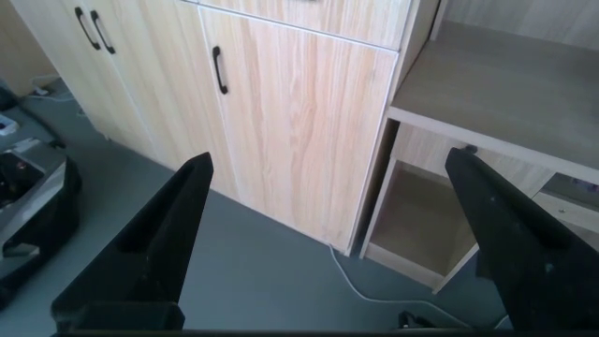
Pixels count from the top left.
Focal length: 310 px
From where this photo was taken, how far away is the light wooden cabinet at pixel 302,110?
Around 73.0 cm
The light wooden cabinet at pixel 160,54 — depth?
Around 83.0 cm
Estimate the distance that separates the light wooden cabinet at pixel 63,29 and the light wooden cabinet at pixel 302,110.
Around 86.5 cm
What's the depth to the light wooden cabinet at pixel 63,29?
Around 96.4 cm
